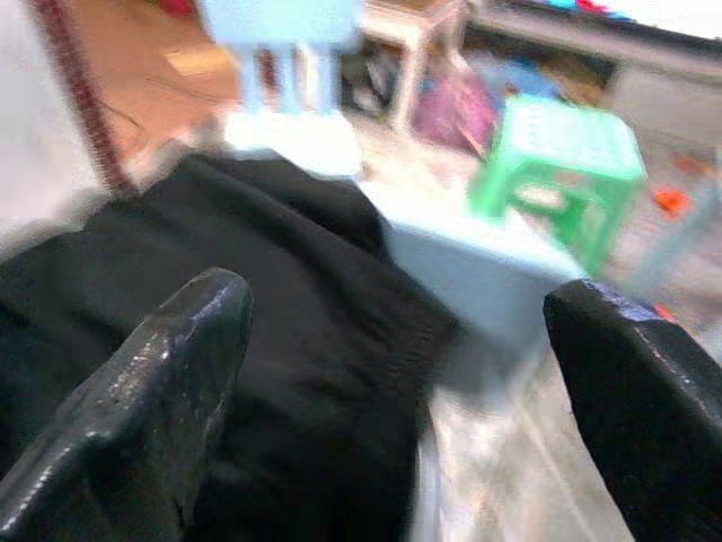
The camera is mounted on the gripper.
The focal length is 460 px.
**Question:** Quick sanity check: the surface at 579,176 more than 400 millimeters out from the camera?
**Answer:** yes

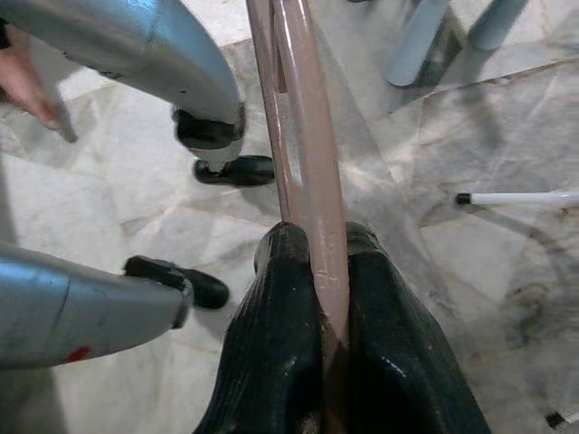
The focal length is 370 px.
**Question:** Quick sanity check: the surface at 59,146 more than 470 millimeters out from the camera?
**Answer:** yes

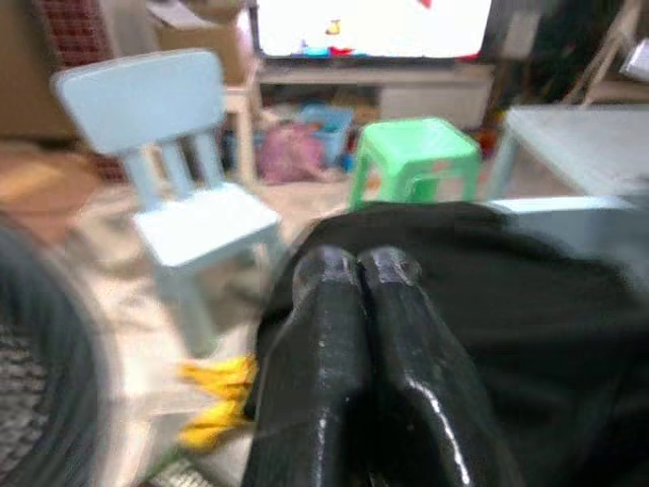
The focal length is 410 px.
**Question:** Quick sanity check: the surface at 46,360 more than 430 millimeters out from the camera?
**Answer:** no

